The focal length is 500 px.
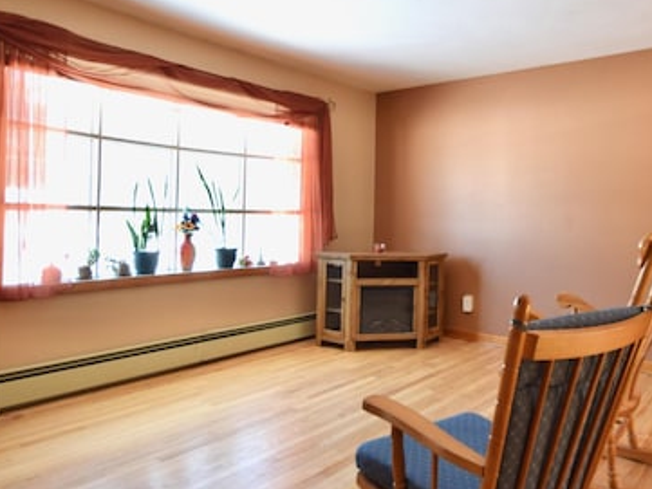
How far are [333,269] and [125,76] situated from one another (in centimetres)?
201

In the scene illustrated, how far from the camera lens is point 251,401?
9.80 feet

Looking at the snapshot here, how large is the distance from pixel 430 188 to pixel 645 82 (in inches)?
77.2

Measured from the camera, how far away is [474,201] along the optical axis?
165 inches

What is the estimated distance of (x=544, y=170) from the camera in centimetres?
373

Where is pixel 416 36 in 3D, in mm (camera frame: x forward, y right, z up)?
(3267, 625, 1418)

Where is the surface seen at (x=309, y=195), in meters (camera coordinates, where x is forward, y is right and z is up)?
(4.27, -0.10, 0.42)

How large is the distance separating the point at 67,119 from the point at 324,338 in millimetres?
2354

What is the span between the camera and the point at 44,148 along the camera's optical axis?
2973mm

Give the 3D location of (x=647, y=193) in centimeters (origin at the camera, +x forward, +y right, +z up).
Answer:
(320, 228, 36)

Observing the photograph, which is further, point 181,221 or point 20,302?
point 181,221

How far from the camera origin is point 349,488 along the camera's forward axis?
2.01 meters

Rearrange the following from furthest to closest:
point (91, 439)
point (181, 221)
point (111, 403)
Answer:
point (181, 221)
point (111, 403)
point (91, 439)

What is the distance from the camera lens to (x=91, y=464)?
2.34 meters

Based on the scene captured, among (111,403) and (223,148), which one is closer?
(111,403)

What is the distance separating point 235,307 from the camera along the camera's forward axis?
13.0 feet

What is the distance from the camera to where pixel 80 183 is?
3271mm

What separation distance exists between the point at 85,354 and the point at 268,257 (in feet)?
4.68

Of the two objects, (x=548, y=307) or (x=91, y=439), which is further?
(x=548, y=307)

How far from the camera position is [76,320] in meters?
3.22

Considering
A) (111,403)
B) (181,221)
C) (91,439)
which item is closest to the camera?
(91,439)

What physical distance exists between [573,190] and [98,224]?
329cm

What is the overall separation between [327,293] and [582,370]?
3.29 m
